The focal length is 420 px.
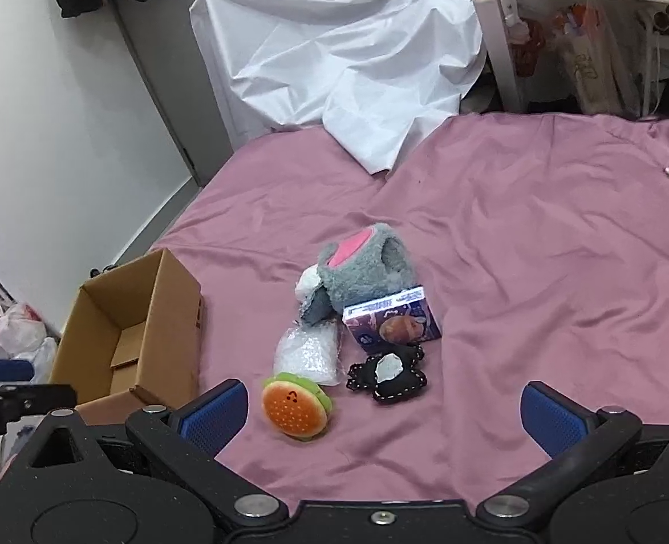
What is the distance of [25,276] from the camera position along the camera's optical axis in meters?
1.218

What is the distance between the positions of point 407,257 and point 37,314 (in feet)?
4.815

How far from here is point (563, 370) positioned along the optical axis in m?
0.301

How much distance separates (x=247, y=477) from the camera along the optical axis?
0.336m

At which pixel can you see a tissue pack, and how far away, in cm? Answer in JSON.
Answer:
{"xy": [392, 323], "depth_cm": 35.1}

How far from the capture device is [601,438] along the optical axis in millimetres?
68

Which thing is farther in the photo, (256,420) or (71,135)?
(71,135)

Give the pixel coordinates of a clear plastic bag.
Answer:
(309,353)

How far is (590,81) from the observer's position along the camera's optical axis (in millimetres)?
742

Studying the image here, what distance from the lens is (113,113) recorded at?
4.732 feet

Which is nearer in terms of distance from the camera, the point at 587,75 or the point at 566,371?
the point at 566,371

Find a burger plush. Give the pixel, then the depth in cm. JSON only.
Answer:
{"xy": [295, 407], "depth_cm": 32.8}

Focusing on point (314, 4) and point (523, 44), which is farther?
point (314, 4)

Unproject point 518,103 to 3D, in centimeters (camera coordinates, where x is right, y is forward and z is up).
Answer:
(38.0, 78.9, 36.0)

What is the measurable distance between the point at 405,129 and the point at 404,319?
14.19 inches

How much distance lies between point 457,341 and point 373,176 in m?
0.329

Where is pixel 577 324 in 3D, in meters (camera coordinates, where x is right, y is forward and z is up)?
(0.208, 0.323, -0.045)

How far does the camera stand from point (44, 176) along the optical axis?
1237 millimetres

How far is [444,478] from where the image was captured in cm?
27.3

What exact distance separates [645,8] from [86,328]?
1.197 meters

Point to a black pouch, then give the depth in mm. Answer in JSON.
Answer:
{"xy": [388, 374], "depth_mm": 336}
